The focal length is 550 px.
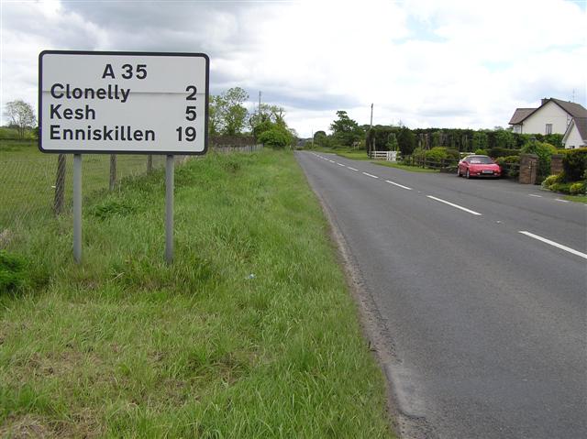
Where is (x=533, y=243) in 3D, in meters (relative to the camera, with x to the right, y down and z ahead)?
(3.96, 0.39, 9.05)

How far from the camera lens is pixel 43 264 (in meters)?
5.16

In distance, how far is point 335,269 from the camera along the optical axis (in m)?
6.54

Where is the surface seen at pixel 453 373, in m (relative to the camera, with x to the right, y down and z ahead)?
(1.18, 1.13, 4.03)

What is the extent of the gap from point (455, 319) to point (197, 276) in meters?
2.49

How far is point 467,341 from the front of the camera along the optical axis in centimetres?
468

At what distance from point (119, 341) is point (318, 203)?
1103 cm

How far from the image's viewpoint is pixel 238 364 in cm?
358

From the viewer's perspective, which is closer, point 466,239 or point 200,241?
point 200,241

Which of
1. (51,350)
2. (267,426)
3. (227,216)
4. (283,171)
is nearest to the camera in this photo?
(267,426)

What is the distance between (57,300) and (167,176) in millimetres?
1797

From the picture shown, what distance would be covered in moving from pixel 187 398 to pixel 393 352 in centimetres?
191

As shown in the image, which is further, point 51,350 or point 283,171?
point 283,171

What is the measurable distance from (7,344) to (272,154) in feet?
150

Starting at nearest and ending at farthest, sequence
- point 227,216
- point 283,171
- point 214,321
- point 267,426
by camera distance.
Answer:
1. point 267,426
2. point 214,321
3. point 227,216
4. point 283,171

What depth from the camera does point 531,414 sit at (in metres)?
3.43

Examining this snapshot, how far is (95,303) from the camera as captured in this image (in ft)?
14.5

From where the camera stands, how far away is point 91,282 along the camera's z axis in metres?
4.96

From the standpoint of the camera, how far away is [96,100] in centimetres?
556

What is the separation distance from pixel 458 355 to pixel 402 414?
3.94 feet

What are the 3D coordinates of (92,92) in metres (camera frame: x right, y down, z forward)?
(-2.04, -1.29, 5.55)

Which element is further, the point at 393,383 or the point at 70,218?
the point at 70,218

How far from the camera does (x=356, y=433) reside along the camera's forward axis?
2.83 m
